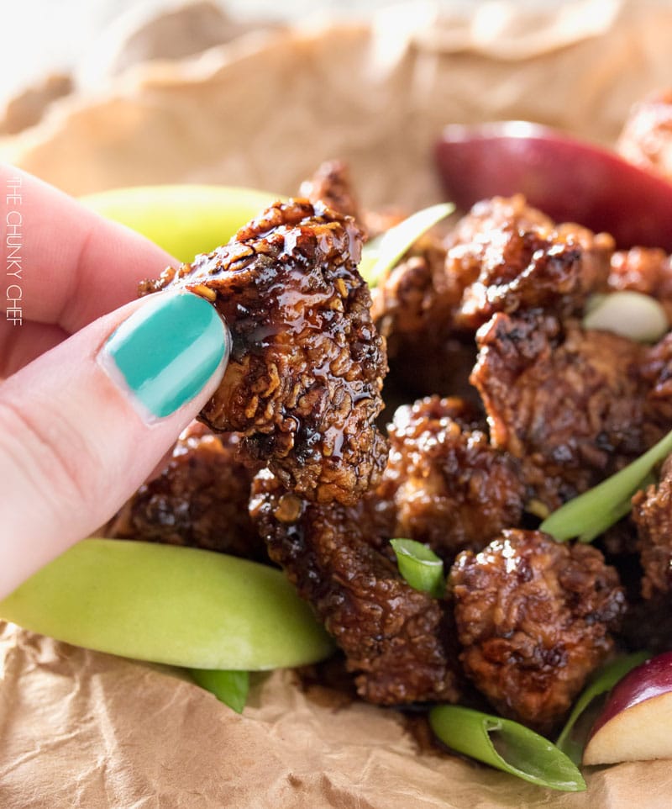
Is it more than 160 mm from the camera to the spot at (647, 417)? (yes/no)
Yes.

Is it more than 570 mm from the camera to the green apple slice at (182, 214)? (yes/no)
No.

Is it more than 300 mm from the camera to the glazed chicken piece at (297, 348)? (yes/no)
No.

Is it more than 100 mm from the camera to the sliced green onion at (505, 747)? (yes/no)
Yes.

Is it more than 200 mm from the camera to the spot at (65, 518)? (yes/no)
No.

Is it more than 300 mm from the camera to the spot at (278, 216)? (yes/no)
No.

